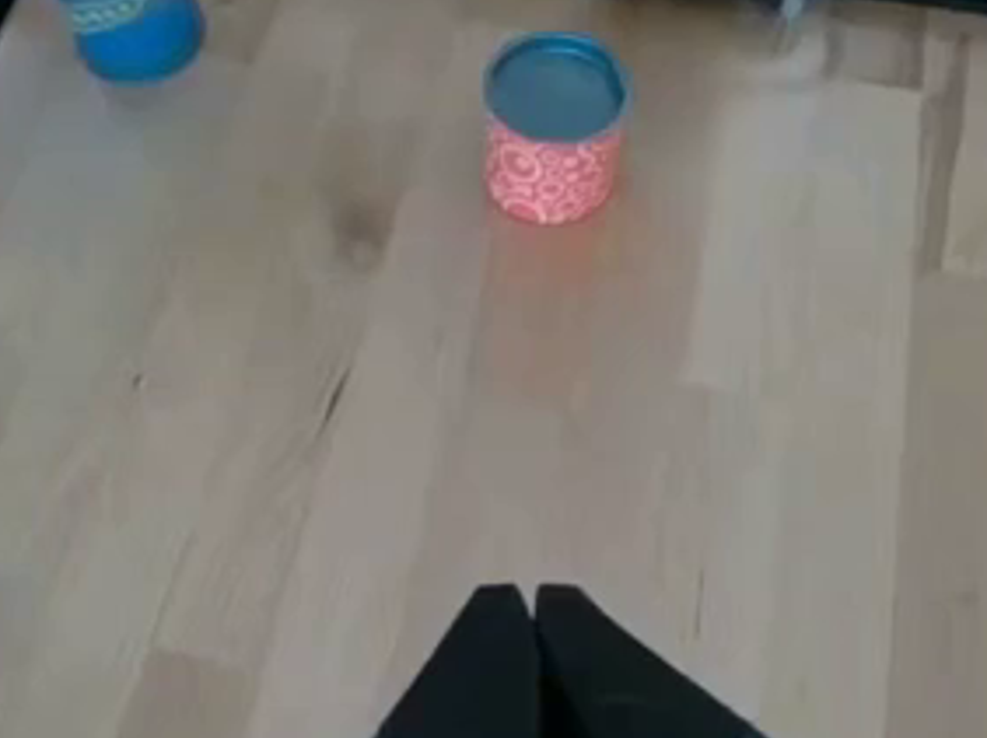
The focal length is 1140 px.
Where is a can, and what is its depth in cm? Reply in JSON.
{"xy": [551, 75], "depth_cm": 50.0}
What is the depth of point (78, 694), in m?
0.442
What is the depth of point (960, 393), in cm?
48.7
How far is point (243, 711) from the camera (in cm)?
43.7
